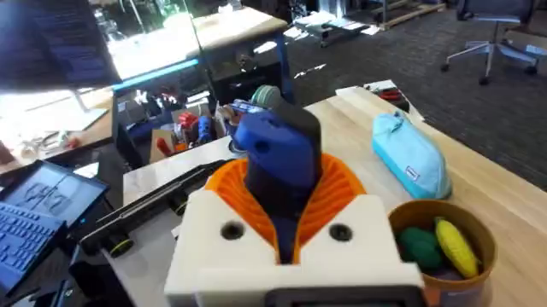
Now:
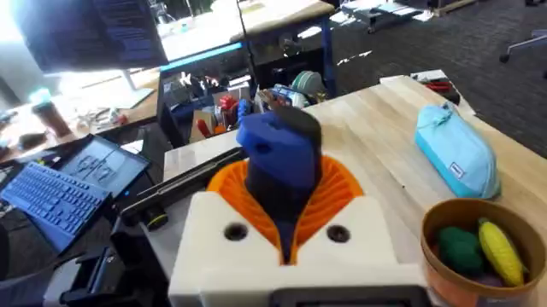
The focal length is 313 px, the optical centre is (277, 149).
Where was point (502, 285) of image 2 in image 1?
[461, 278]
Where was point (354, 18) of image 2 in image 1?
[307, 33]
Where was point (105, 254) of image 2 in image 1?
[63, 288]
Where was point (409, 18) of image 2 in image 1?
[358, 32]
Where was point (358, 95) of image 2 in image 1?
[317, 107]
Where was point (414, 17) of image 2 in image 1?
[362, 31]
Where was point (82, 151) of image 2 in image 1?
[29, 179]
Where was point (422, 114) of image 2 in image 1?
[377, 123]
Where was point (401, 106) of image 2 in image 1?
[357, 116]
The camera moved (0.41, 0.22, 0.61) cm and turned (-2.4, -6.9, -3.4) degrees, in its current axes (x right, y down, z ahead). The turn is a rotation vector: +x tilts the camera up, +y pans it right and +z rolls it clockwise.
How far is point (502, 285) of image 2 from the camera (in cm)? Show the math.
In image 1: (461, 278)
Lens distortion: small
Corrected for the turn = (461, 278) rotated by (2.4, 6.9, 3.4) degrees = (503, 285)
Parallax in x = 503 - 502 = 1 px, too small to triangulate
Depth ~ 43.7 cm
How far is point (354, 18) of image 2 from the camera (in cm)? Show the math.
In image 1: (307, 33)
Lens distortion: small
Corrected for the turn = (307, 33) rotated by (2.4, 6.9, 3.4) degrees = (354, 18)
Parallax in x = 354 - 354 = 0 px, too small to triangulate
Depth ~ 547.2 cm
